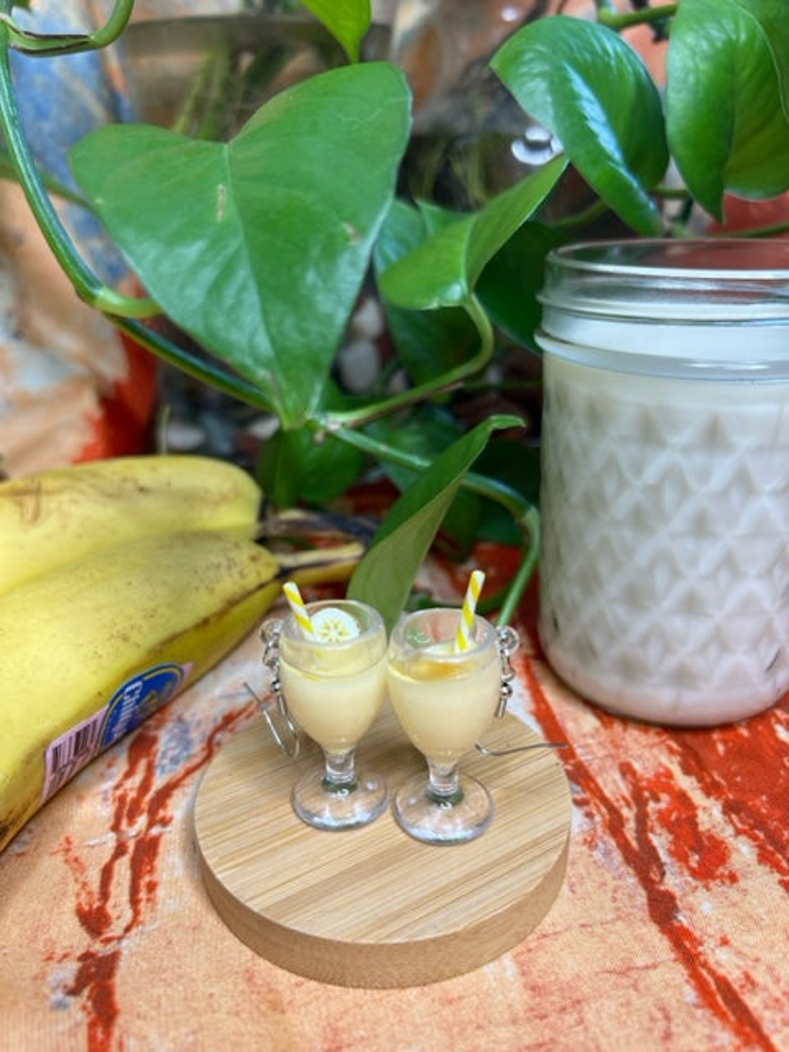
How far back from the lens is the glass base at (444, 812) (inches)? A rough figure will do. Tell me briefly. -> About 8in from the camera.
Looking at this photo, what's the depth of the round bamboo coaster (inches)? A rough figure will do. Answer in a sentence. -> That's 8in.
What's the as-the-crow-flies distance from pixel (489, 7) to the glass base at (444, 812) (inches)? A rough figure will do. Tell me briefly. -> About 7in apart.
